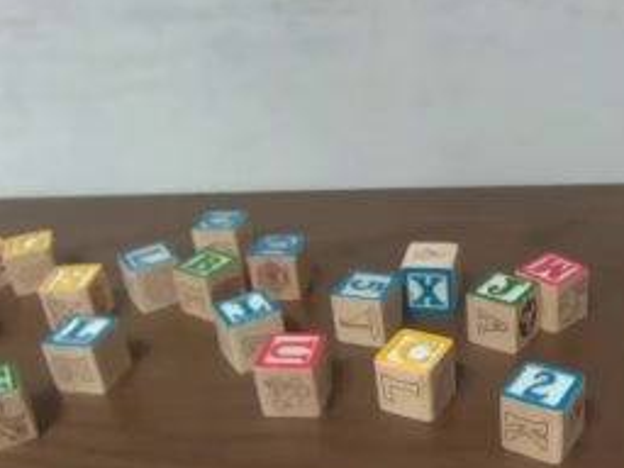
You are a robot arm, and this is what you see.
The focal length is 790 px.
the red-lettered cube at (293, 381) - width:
35 millimeters
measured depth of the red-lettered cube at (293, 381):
376 millimeters
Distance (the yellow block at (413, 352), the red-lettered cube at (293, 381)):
58 millimeters
